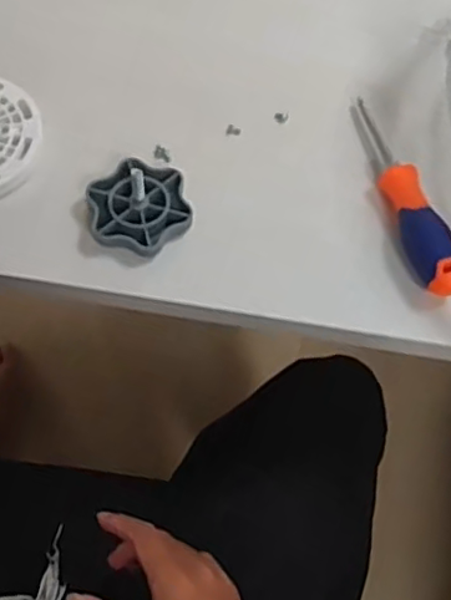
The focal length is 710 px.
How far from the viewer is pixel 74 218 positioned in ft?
1.740

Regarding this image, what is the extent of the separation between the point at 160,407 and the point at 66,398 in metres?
0.171

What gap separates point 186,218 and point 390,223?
0.513ft

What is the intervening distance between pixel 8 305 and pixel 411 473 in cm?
78.4

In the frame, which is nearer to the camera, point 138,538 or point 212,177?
point 138,538

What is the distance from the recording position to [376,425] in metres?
0.743

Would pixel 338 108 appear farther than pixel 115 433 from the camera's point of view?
No

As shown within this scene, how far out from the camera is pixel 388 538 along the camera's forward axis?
1266 millimetres

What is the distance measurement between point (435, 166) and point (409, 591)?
90.3 cm

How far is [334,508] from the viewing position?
64.9cm

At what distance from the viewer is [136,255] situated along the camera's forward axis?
51.5 cm

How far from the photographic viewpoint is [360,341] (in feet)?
1.670

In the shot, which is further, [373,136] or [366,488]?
[366,488]

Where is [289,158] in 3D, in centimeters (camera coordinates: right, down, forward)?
(5.1, -11.4, 56.8)

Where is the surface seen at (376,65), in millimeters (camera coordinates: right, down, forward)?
(129, -201, 605)

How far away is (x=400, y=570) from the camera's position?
4.081 ft

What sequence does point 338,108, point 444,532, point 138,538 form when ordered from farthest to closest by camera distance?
point 444,532 → point 338,108 → point 138,538

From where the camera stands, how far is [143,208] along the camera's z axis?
1.670 feet

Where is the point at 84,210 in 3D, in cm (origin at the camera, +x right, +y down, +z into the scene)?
(-10.6, -6.7, 52.4)

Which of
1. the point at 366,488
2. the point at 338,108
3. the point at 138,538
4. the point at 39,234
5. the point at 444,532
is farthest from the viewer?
the point at 444,532

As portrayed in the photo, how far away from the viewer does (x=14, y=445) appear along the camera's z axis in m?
1.255

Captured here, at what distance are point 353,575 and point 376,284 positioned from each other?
0.277 meters

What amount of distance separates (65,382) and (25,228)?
779mm
